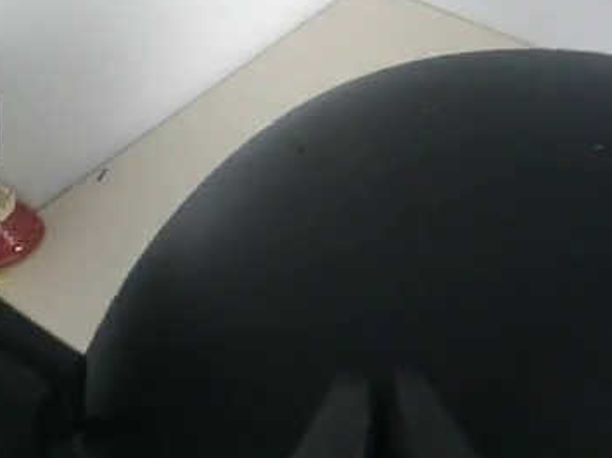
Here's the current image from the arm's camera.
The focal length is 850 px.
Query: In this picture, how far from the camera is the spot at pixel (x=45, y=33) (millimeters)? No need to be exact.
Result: It's about 796 millimetres away.
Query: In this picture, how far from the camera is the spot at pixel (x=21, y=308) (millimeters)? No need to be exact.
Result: It's about 799 millimetres away.
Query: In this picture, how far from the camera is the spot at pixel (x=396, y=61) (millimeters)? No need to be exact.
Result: It's about 853 millimetres away.
